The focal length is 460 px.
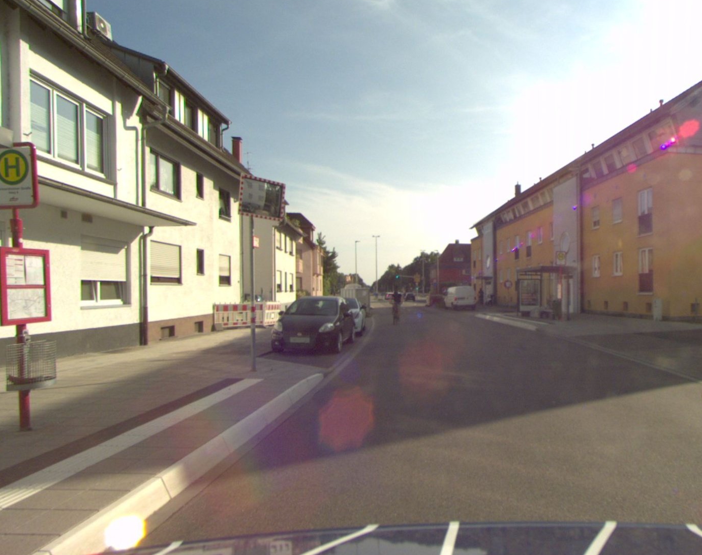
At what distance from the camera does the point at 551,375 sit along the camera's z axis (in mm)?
8062

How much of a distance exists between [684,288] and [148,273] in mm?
20241

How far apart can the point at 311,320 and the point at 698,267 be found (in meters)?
16.9

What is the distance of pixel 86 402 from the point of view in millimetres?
7387

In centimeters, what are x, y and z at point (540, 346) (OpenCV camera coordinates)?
(553, 199, 1244)

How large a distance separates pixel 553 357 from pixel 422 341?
18.1 feet

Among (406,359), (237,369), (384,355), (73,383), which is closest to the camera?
(73,383)

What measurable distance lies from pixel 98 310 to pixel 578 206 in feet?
78.9

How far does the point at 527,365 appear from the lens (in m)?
9.40

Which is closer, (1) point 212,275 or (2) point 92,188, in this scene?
(2) point 92,188

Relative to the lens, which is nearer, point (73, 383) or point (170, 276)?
point (73, 383)

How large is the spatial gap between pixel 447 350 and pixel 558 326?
7312mm

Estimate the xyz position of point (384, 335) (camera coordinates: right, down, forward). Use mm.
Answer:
(1484, 2243, 17933)

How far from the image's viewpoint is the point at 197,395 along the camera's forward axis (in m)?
7.56

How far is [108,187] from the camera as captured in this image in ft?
40.6

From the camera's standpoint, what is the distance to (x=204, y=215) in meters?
18.8

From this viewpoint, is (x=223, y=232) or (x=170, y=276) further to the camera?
(x=223, y=232)

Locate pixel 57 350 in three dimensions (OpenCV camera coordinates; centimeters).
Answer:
(-569, 150, 1098)

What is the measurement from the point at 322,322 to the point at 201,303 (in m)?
7.75

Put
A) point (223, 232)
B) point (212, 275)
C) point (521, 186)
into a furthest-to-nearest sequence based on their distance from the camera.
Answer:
point (521, 186)
point (223, 232)
point (212, 275)

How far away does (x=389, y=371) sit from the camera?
32.4 feet

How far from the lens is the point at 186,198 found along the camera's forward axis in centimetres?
1770

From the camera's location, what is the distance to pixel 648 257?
63.2ft
